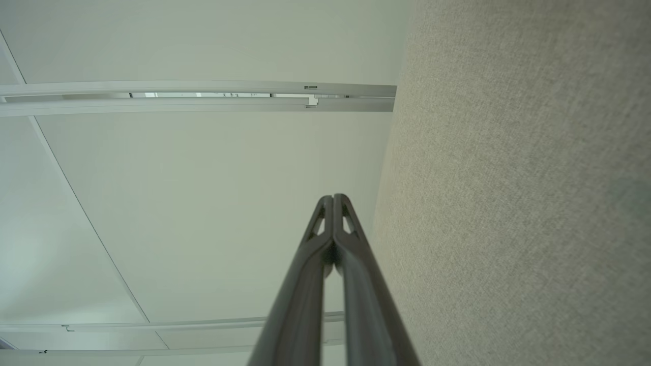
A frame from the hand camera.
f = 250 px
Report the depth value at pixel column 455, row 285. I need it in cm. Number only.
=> 22.0
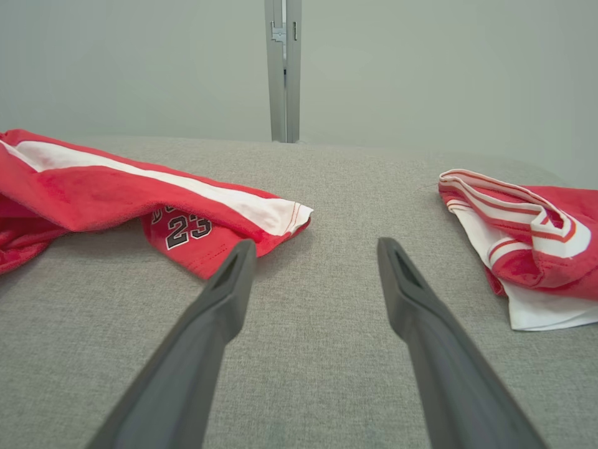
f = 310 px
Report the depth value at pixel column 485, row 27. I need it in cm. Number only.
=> 60.3
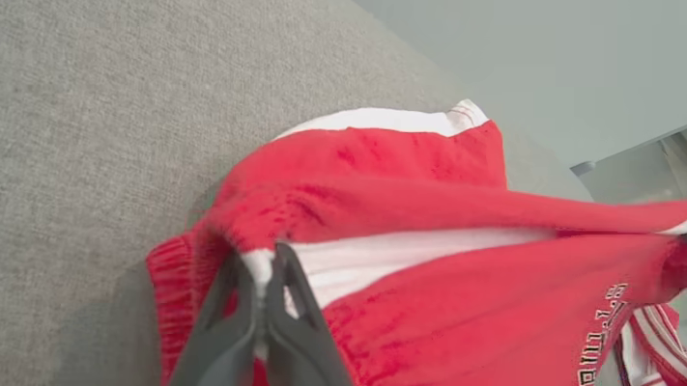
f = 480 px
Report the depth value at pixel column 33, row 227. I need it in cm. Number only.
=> 12.8
